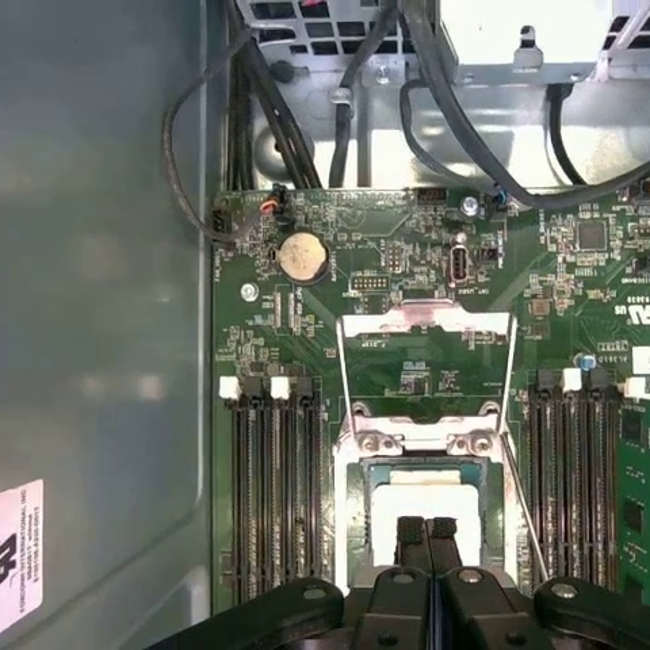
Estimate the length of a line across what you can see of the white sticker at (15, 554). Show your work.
True span ~ 3.0 cm
Edge pixels: (15, 488), (15, 622)
Span in the image = 622 - 488 = 134 px
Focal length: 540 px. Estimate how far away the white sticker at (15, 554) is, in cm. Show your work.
Distance from the camera = focal length * true span / span in the image = 540 * 3.0 / 134 = 12.1 cm
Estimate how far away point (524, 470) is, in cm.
22.3
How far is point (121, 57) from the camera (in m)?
0.16
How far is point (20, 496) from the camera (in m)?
0.12
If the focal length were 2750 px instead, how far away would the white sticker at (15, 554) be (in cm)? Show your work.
Distance from the camera = focal length * true span / span in the image = 2750 * 3.0 / 134 = 61.6 cm
